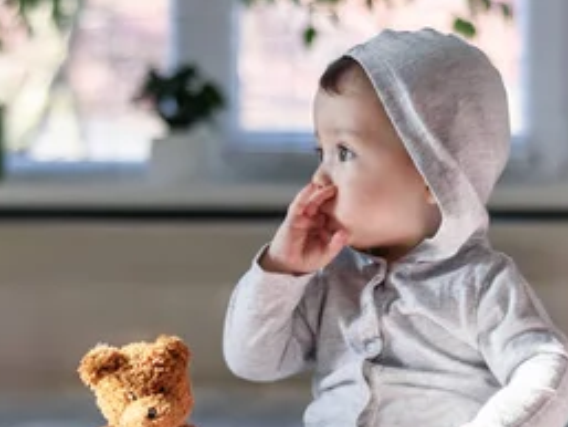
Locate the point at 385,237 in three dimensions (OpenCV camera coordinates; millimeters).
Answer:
(105, 25, 1668)

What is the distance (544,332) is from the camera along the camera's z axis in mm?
1577

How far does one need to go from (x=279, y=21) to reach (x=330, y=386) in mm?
1476

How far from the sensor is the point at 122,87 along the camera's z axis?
3.07 metres

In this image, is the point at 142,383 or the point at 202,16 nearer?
the point at 142,383

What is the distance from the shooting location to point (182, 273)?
2.66 meters

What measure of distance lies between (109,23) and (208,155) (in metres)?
0.33

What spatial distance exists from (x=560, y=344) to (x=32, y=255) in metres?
1.30

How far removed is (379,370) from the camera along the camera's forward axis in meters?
1.66

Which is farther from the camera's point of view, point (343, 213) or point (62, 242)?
point (62, 242)

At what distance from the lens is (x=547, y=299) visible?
2.67m

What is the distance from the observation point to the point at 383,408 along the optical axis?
1.63 meters

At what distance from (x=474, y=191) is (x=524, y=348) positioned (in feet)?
0.58

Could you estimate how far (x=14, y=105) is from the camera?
10.1 feet

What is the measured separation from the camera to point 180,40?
10.1 ft

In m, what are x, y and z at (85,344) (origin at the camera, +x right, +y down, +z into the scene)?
(-0.33, 0.22, 2.63)

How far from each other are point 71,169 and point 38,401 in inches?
23.8

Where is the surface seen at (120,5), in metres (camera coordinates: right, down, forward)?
(-0.31, -0.40, 3.06)

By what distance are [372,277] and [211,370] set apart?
954mm

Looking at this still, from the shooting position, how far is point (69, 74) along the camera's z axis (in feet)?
10.0

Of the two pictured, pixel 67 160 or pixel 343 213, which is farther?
pixel 67 160
